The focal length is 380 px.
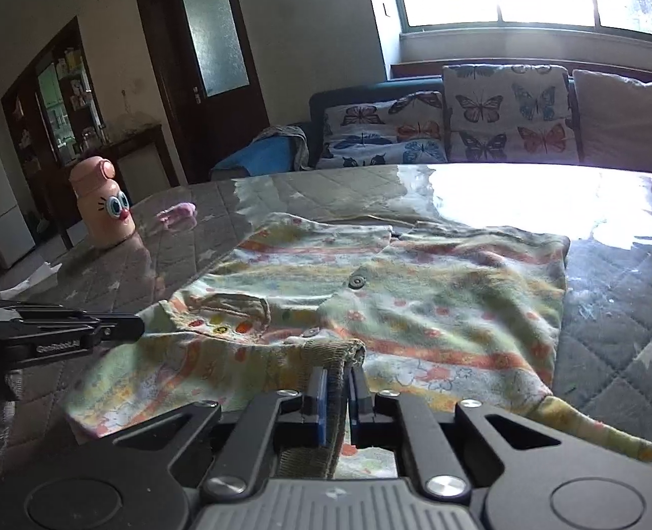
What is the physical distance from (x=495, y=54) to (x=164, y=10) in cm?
239.6

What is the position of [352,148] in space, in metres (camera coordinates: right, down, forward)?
(0.121, -0.532, 1.658)

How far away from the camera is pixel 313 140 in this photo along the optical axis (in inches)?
74.55

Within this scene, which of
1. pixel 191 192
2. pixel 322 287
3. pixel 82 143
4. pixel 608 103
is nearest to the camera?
pixel 322 287

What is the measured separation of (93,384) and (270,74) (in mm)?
2187

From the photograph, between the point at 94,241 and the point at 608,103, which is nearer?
the point at 94,241

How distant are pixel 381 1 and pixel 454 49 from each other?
59.9cm

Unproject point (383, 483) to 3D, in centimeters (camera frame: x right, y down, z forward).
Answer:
(0.9, 3.6, 5.4)

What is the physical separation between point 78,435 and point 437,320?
0.893ft

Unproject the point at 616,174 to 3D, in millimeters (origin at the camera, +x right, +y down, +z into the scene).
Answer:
(420, -140, 413)

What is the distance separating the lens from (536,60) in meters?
1.719

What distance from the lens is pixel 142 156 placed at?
2.732m

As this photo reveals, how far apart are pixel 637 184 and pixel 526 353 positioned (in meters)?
0.396

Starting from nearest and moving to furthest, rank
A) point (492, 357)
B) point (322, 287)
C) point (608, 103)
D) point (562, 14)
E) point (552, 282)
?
1. point (492, 357)
2. point (552, 282)
3. point (322, 287)
4. point (608, 103)
5. point (562, 14)

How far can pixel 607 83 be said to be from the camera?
3.822 feet

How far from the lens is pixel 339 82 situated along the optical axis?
1.913 meters

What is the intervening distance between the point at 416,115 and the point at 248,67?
3.686ft

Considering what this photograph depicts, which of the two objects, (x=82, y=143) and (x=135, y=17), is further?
(x=82, y=143)

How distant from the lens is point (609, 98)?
1.181 meters

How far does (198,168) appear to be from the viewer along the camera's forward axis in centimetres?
276.0

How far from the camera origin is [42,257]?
10.755 feet

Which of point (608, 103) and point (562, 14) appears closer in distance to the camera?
point (608, 103)

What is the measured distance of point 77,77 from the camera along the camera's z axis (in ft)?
9.139
